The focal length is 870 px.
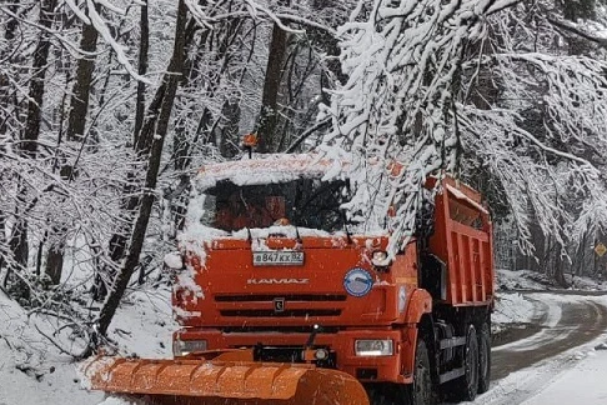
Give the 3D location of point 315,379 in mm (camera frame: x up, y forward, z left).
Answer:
(-1452, 7162, -99)

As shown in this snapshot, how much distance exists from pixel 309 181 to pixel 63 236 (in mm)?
2932

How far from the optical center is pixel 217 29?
12866 millimetres

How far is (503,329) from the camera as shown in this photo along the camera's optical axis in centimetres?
2408

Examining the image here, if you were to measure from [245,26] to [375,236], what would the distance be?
37.6ft

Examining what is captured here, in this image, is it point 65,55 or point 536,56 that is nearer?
point 65,55

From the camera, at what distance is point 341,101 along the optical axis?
207 inches

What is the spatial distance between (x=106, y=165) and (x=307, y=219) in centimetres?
325

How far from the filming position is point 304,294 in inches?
311

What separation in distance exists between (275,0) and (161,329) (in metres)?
5.33

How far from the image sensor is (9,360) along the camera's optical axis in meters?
9.35

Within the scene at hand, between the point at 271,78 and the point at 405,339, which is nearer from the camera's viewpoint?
the point at 405,339

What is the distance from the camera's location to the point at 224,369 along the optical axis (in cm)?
693

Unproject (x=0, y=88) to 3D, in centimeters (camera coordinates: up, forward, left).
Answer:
(104, 856, 277)

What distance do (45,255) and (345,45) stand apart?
9.37 m

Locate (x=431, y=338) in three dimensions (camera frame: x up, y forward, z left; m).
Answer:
(-1.46, 9.27, -1.37)

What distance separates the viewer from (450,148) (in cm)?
575

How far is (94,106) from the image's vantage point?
19.5 meters

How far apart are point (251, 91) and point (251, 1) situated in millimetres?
12868

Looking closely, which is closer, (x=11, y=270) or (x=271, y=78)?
(x=11, y=270)

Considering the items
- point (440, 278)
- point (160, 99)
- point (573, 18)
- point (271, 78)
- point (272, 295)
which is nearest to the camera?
point (573, 18)

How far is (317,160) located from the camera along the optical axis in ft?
18.6

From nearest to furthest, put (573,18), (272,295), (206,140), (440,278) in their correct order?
(573,18) → (272,295) → (440,278) → (206,140)
